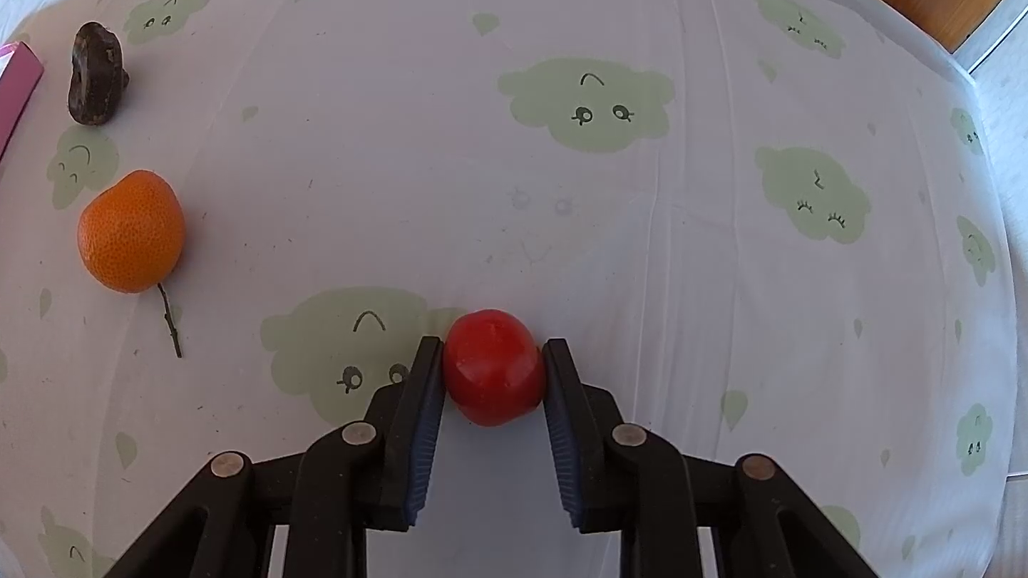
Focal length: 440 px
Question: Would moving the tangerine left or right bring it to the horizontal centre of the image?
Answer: right

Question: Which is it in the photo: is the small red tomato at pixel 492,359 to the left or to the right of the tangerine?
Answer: right

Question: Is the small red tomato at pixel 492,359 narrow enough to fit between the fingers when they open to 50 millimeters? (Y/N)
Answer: Y

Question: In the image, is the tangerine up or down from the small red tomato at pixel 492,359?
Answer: up

